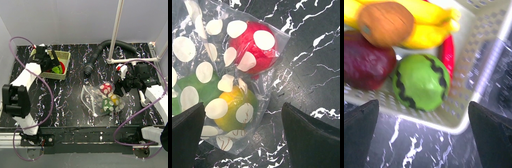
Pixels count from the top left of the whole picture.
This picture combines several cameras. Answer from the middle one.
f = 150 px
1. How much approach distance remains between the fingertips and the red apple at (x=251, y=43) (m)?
0.084
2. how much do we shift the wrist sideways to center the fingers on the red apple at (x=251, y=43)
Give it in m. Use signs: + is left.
-0.012
